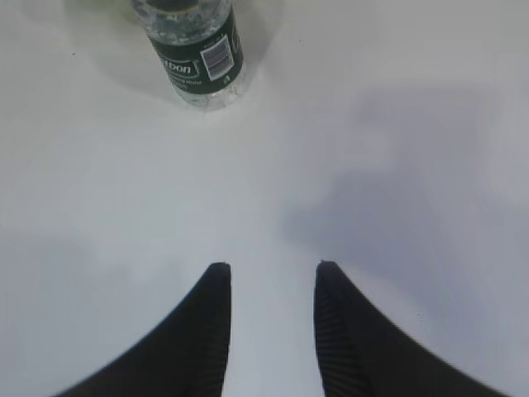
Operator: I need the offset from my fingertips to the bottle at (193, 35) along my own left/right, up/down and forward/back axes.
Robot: left by 46 millimeters; up by 69 millimeters; forward by 159 millimeters
